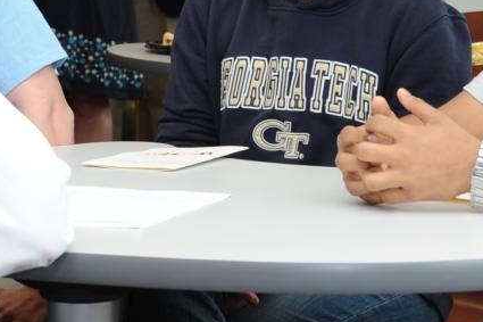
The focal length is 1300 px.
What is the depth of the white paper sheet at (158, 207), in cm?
149.1
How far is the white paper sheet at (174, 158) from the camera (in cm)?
190.0
